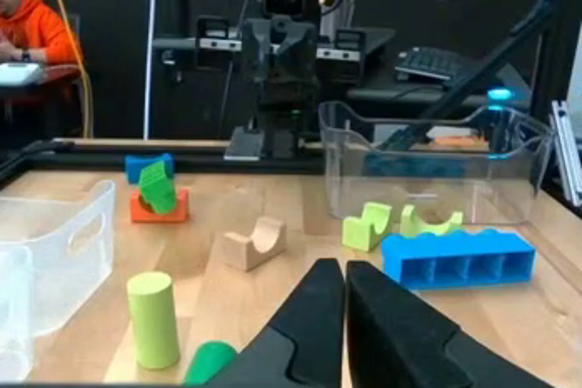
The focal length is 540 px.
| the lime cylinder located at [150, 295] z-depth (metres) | 0.349 |
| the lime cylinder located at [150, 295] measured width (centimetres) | 2.7 |
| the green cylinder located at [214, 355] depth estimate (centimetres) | 33.7 |
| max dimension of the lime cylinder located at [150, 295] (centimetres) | 6.7 |
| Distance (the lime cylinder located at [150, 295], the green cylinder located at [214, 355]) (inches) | 2.2 |
